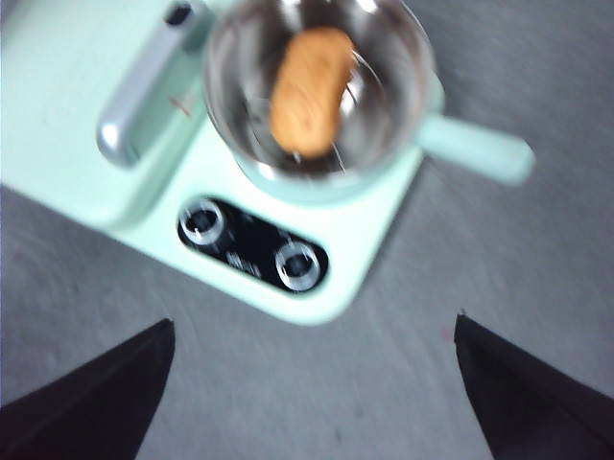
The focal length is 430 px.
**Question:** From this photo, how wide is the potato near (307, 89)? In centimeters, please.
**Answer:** My estimate is 4.6 cm.

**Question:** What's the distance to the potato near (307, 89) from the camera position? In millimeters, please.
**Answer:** I'd estimate 287 mm.

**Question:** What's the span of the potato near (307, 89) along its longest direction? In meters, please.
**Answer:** Probably 0.090 m.

